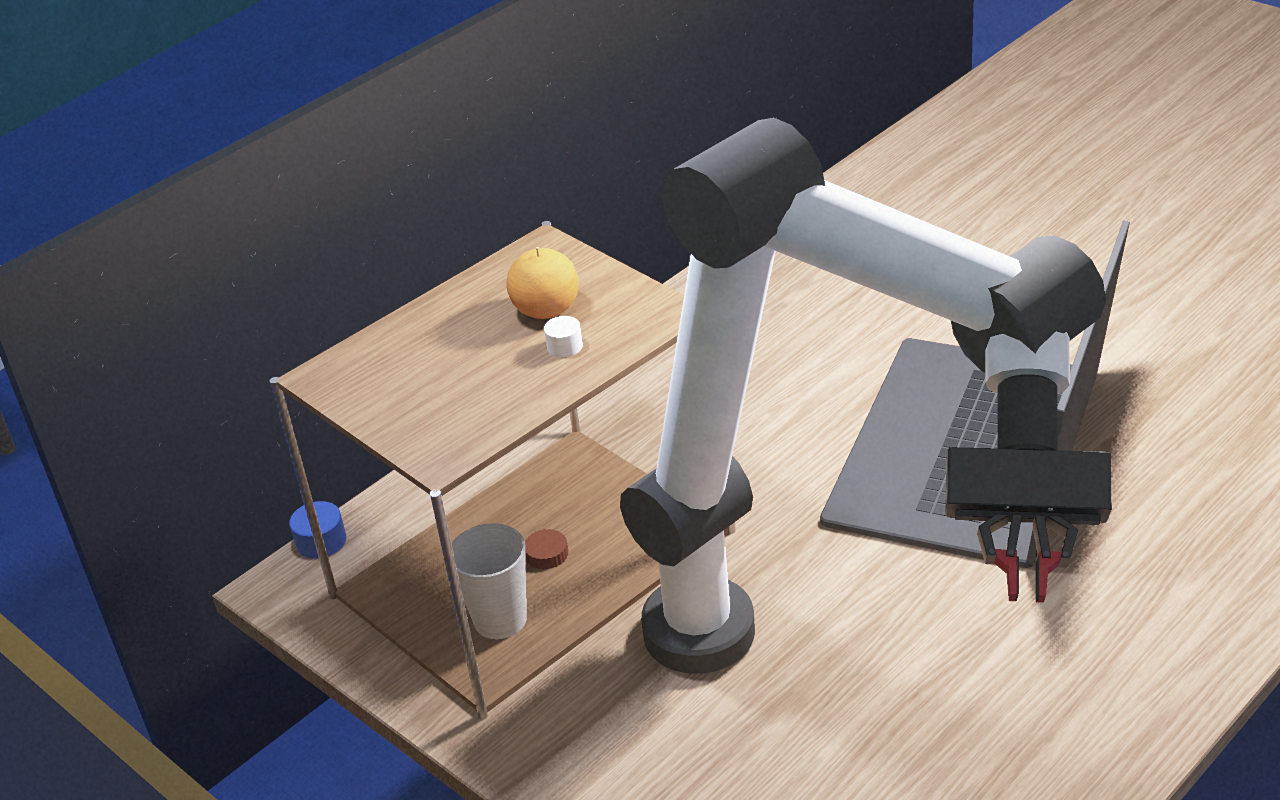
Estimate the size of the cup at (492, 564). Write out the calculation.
Actual span ≈ 12.2 cm
Edges: (484, 524), (507, 637)
Apparent span = √((507 − 484)² + (637 − 524)²) = 115 px
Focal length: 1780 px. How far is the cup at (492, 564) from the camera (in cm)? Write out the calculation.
Depth = focal length × actual span ÷ apparent span = 1780 × 12.2 ÷ 115 = 188.8 cm
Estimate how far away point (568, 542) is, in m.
1.992
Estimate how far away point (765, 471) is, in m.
2.069
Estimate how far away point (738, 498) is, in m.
1.742
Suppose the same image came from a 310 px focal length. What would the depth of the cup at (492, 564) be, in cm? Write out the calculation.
Depth = focal length × actual span ÷ apparent span = 310 × 12.2 ÷ 115 = 32.9 cm
